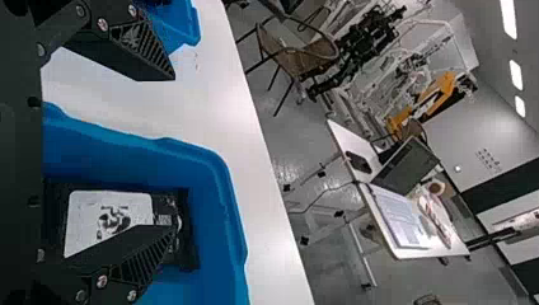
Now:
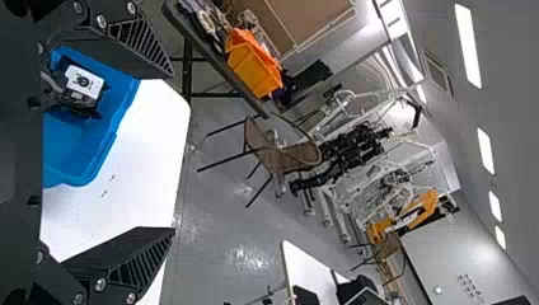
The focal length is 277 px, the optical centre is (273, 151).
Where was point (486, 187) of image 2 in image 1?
[507, 56]
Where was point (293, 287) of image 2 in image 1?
[346, 153]
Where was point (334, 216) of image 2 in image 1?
[354, 116]
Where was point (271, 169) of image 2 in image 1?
[291, 73]
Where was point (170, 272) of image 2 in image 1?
hidden
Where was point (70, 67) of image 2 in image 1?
out of view
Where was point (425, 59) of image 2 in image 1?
out of view
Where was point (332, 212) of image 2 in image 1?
[351, 112]
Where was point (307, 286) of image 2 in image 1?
[356, 152]
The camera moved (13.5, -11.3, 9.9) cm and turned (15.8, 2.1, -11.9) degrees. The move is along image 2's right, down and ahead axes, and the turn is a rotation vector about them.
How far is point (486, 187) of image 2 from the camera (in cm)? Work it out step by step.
Match in image 1: (507, 56)
Lens distortion: small
With the camera's turn undone = (507, 56) rotated by (-15.8, -2.1, 11.9) degrees = (489, 182)
Shift in y = 182 - 187 = -5 px, too small to triangulate
Depth by eye: about 588.9 cm
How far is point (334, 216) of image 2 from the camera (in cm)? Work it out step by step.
Match in image 1: (354, 116)
Lens distortion: small
With the camera's turn undone = (354, 116) rotated by (-15.8, -2.1, 11.9) degrees = (341, 209)
Shift in x = 341 - 334 = 7 px, too small to triangulate
Depth by eye: about 430.2 cm
